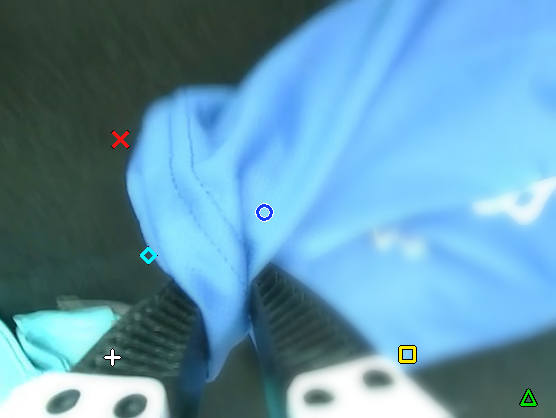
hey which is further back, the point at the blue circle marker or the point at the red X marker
The point at the red X marker is further away.
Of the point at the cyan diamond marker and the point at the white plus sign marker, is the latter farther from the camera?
Nope.
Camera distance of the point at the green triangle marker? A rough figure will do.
Its depth is about 23 cm.
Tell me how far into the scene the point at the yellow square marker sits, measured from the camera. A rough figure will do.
Roughly 20 cm.
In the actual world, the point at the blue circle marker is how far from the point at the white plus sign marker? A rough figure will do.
Around 6 cm, point to point.
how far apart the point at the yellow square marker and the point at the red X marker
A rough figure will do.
Close to 18 cm.
